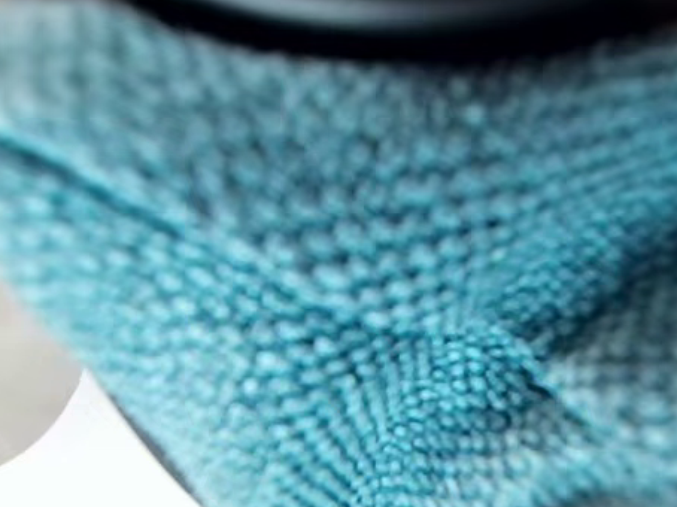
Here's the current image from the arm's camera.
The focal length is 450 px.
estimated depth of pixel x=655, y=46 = 4.6 centimeters
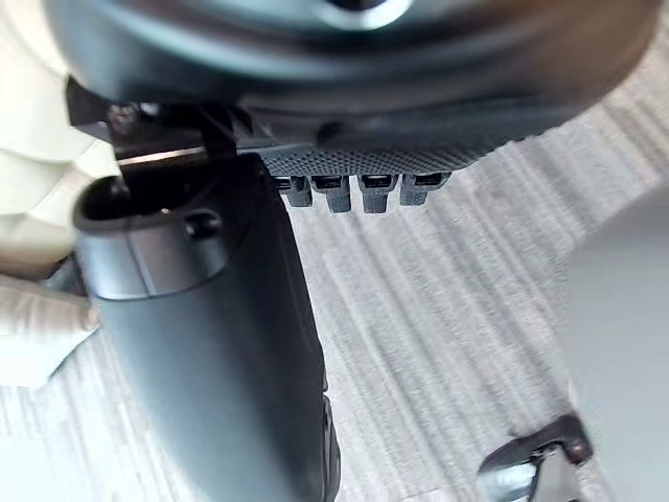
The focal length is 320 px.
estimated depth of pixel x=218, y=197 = 4.6 centimeters
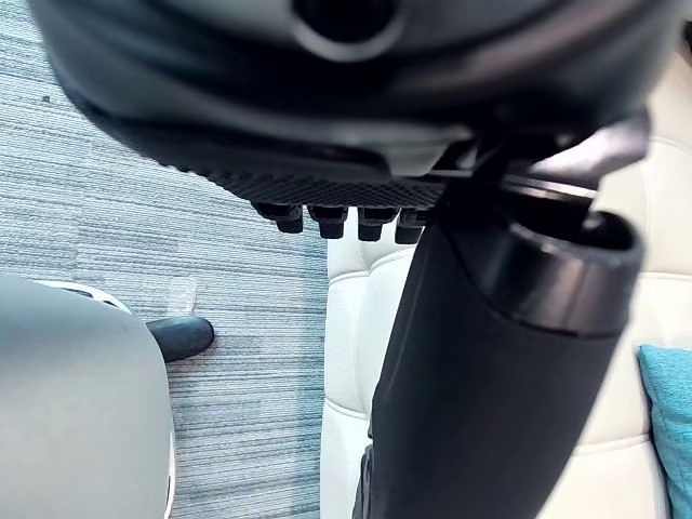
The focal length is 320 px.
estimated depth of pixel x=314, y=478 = 60.5 centimeters
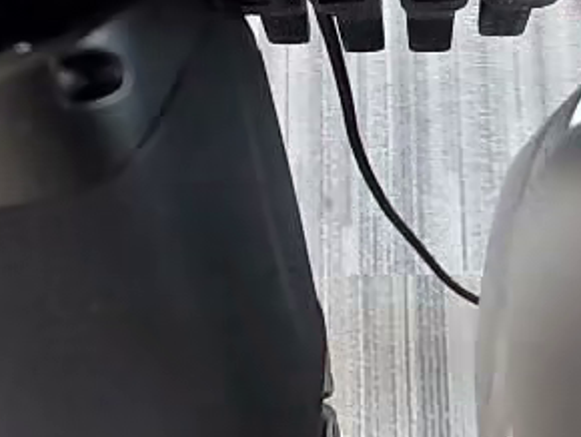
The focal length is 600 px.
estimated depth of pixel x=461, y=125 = 62.9 centimeters
